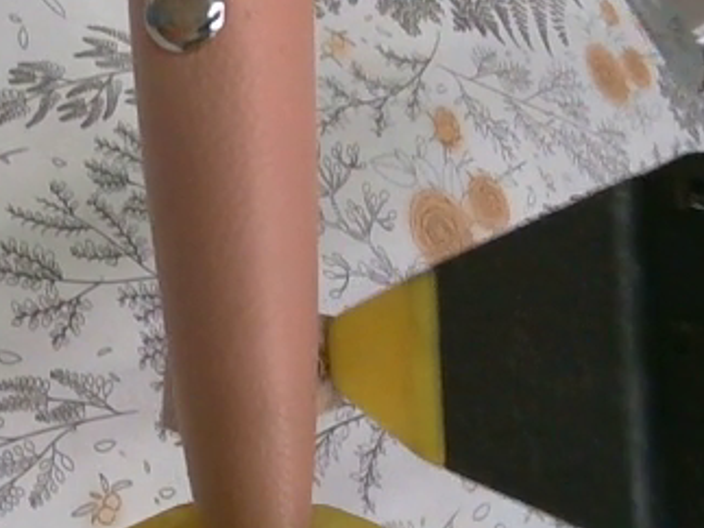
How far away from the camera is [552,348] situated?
14.4 centimetres

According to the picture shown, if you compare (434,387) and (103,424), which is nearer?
(434,387)

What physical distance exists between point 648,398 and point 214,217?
0.10m

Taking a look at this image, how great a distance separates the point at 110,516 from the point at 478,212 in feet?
0.73

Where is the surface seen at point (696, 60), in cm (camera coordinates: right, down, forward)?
(6.5, -3.9, 16.9)

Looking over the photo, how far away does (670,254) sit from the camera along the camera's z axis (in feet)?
0.47

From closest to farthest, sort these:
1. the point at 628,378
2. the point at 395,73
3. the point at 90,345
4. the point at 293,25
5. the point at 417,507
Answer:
1. the point at 293,25
2. the point at 628,378
3. the point at 90,345
4. the point at 417,507
5. the point at 395,73

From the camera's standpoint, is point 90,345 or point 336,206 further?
point 336,206

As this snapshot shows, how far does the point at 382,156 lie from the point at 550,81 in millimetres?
160

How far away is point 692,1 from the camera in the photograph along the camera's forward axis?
16.1 centimetres

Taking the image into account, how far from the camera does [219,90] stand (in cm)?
6.5

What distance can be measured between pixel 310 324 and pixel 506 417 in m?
0.09

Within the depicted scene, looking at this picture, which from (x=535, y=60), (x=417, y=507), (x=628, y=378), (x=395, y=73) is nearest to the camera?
(x=628, y=378)

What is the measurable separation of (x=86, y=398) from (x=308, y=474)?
0.18m

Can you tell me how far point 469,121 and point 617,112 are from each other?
148 mm

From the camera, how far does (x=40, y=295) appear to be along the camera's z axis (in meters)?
0.24

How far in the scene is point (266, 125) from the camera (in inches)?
2.61

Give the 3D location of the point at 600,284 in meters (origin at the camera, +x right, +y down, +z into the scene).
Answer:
(0.039, 0.003, 0.140)

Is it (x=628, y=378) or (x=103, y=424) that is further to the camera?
(x=103, y=424)

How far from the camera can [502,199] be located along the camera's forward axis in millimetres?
408

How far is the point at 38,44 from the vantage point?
0.859ft

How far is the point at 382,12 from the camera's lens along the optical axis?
1.293ft

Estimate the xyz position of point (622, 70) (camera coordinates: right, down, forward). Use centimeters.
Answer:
(16.5, -11.9, 54.1)
